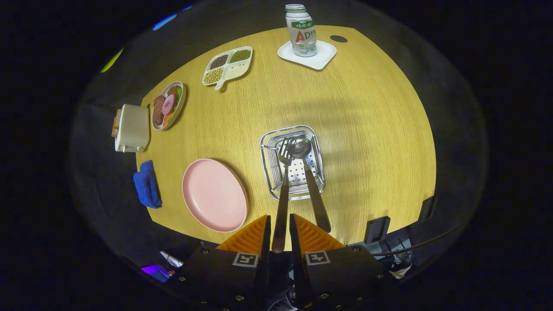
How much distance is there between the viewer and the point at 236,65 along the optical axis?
29.7 cm

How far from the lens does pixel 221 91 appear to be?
317mm

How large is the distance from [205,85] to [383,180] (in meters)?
0.555

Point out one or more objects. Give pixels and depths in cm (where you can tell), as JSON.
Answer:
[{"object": "fork", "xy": [283, 190]}, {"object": "spoon", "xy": [309, 181]}, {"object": "wire cutlery holder", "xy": [296, 163]}, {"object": "pink plate", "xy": [214, 194], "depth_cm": 30.6}]

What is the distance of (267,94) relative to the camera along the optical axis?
0.289m

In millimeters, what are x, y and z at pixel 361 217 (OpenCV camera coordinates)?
(174, 146, 233)

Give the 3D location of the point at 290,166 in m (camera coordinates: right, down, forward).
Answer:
(0.020, 0.020, 0.269)

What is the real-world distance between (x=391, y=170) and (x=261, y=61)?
45.2cm

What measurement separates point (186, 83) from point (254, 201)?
1.736 feet

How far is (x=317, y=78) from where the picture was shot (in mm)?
263

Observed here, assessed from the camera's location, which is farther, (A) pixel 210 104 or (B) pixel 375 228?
(A) pixel 210 104

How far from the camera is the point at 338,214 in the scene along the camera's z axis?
246 mm

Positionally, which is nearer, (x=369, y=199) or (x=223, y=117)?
(x=369, y=199)

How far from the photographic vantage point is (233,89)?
309 mm

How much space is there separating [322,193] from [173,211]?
0.509m

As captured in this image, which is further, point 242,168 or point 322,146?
point 242,168

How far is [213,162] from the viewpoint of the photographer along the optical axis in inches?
11.61

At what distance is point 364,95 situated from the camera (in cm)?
23.9
